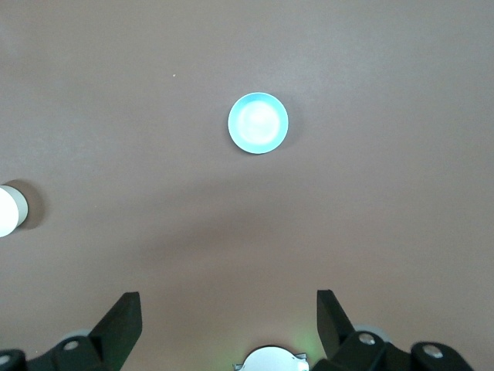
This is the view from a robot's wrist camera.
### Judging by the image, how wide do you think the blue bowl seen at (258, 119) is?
12.1 centimeters

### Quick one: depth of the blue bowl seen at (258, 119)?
62.6 centimeters

